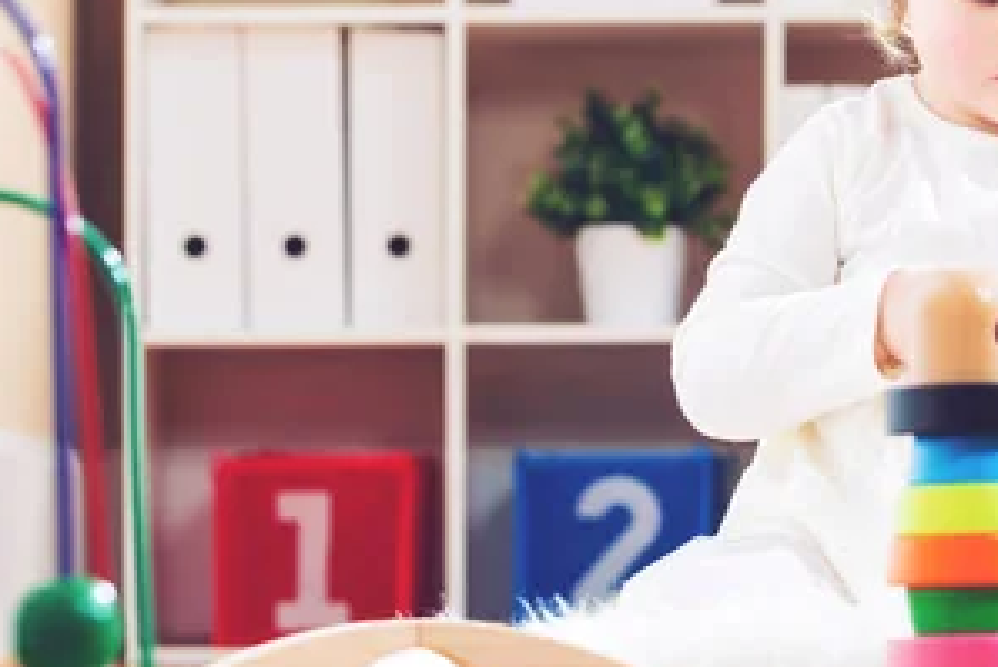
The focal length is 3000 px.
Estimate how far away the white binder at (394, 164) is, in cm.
314.8
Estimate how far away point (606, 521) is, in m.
3.06
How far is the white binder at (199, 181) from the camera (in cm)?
312.7
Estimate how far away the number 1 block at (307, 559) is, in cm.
309.4
